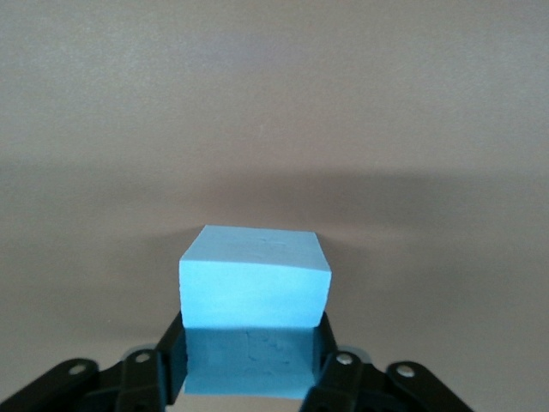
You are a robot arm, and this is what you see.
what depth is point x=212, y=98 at Approx. 170 millimetres
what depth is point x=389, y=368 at Approx. 109 millimetres
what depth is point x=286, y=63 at Approx. 167 millimetres
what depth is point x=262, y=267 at Approx. 131 millimetres
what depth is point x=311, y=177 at Approx. 181 millimetres
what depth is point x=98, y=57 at Approx. 164 millimetres
